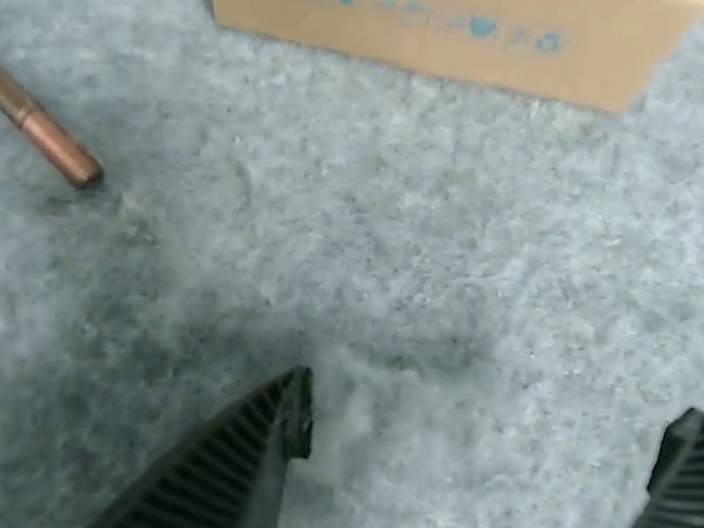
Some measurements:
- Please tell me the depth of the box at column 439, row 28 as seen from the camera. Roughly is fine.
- approximately 19 centimetres
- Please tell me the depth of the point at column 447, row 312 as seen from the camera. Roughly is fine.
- approximately 17 centimetres
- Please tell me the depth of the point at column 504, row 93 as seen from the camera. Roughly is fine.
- approximately 21 centimetres
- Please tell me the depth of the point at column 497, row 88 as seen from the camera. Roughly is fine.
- approximately 21 centimetres
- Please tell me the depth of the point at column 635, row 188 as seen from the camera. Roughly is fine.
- approximately 20 centimetres
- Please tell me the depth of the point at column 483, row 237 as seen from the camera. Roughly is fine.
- approximately 18 centimetres
